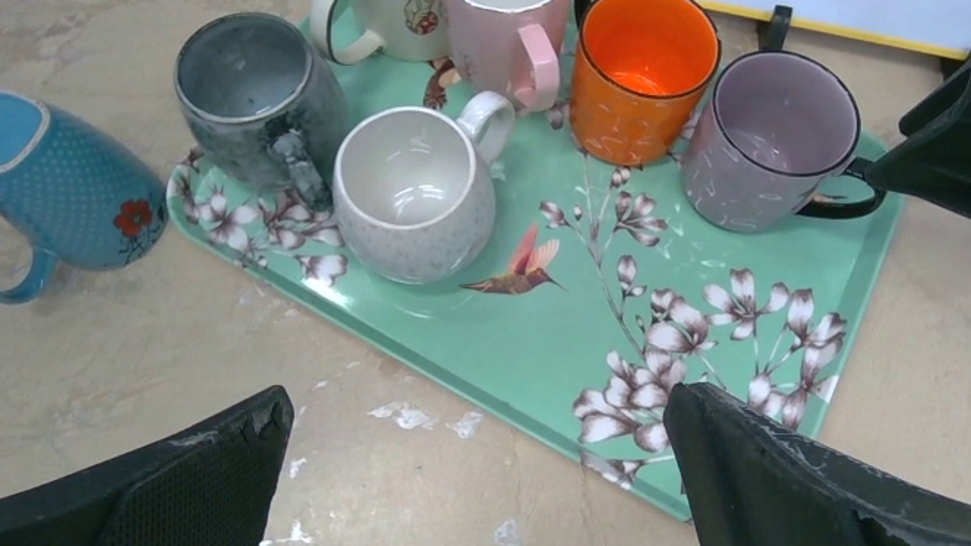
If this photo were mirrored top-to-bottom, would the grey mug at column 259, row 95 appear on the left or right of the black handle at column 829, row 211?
Left.

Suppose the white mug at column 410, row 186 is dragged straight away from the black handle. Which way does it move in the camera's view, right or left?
Left.

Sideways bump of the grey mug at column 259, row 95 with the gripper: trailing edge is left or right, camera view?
Right.

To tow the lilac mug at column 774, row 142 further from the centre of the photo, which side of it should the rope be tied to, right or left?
Right.

